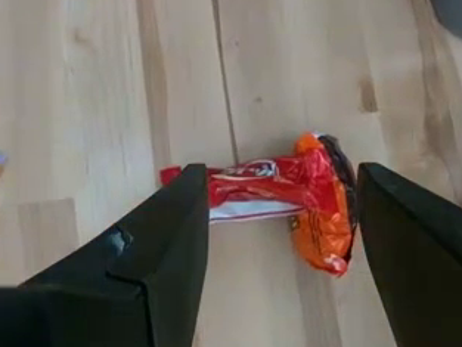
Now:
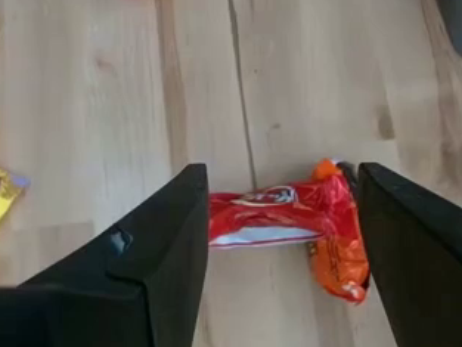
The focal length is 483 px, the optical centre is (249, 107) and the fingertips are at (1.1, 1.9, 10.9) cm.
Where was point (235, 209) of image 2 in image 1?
[216, 184]
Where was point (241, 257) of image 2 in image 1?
[222, 232]
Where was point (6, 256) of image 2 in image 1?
out of view
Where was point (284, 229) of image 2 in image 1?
[265, 203]
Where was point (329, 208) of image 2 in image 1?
[310, 182]
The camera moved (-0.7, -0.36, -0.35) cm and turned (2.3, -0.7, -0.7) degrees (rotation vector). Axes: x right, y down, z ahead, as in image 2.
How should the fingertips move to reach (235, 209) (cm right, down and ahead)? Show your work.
Same point in image 1: (216, 184)
Lens distortion: small
Without the rotation = (216, 184) rotated by (-2.3, 0.7, 0.7) degrees = (221, 204)
Shift in x = 221 - 235 = -14 px
Pixels from centre = 221 - 249 = -28 px
Depth = (focal length × move right - pixels from centre × move ahead) / shift = (483 × (-0.7) - (-28) × (-0.35)) / (-14) = (-338.1 - 9.8) / (-14) = -347.9 / (-14) = 24.8 cm
Right of the camera = (x - centre x) × depth / focal length = (235 - 249) × 24.8 / 483 = -0.7 cm
Down from the camera = (y - centre y) × depth / focal length = (209 - 107) × 24.8 / 483 = 5.2 cm
From the fingertips = (right, down, depth) - fingertips = (-0.7, 5.2, 24.8) - (1.1, 1.9, 10.9) = (-1.8, 3.3, 13.9) cm
Between the fingers? no
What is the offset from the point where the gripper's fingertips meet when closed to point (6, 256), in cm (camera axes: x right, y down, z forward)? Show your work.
Same point in image 1: out of view, so can't triangulate
Depth by eye ≈ 25.0 cm
Right of the camera ≈ -12.7 cm
Down from the camera ≈ 7.8 cm
From the fingertips = (right, down, depth) - fingertips = (-12.7, 7.8, 25.0) - (1.1, 1.9, 10.9) = (-13.8, 5.9, 14.1) cm
Between the fingers? no
